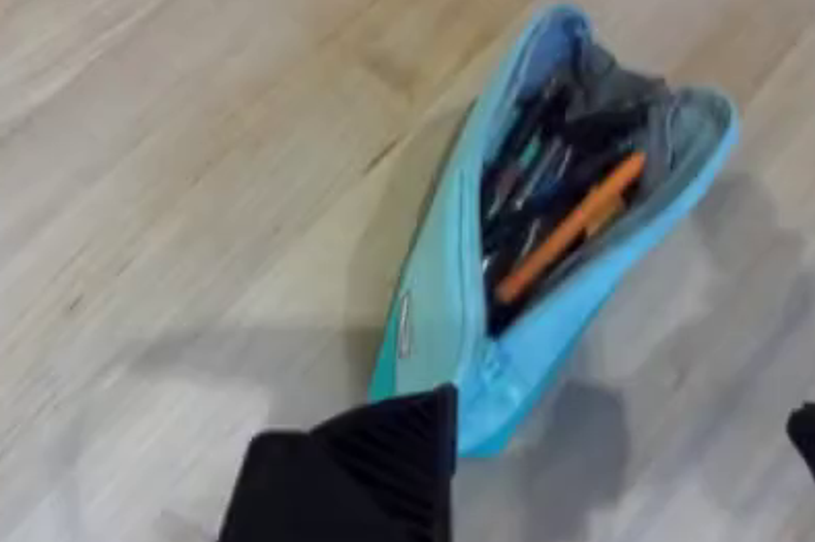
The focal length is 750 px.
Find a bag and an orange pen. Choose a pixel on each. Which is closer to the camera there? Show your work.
Bag: pixel (440, 347), depth: about 33.3 cm
Orange pen: pixel (587, 217), depth: about 38.6 cm
Depths: 33.3 < 38.6
Closer: bag
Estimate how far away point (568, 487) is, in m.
0.413
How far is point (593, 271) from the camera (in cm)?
33.6
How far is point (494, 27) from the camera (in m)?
0.432
